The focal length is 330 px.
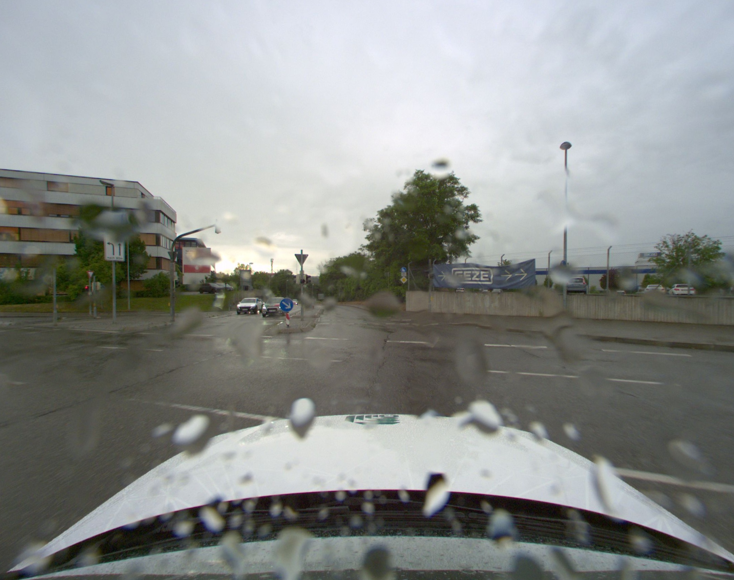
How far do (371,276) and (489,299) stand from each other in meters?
30.6

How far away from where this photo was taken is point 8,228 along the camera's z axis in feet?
131

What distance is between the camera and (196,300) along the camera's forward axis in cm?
4162

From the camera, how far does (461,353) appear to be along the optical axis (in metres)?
7.95

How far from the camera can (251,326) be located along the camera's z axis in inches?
649

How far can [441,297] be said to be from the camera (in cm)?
2153

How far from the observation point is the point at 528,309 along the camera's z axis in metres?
16.9

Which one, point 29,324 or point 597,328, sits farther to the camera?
point 29,324

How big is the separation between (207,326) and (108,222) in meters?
29.6

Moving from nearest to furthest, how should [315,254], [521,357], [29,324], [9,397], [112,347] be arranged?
[9,397]
[521,357]
[112,347]
[315,254]
[29,324]

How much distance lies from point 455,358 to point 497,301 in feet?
39.7

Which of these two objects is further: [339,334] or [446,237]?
[446,237]

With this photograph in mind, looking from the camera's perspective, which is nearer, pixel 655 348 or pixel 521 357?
pixel 521 357

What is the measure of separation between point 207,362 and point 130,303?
35.8 metres

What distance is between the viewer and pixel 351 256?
3135 inches

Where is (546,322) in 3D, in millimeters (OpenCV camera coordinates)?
(7499, 1329, 13658)

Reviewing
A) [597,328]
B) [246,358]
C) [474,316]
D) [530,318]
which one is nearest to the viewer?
[246,358]

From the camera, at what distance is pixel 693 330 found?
1041 centimetres

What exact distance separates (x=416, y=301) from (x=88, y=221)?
38.3m

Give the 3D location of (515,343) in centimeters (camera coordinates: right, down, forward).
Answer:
(432, 152, 955)

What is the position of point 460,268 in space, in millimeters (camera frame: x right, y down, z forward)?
(5842, -1323, 20404)

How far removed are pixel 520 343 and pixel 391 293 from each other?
71.0 ft

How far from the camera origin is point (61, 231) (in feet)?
136
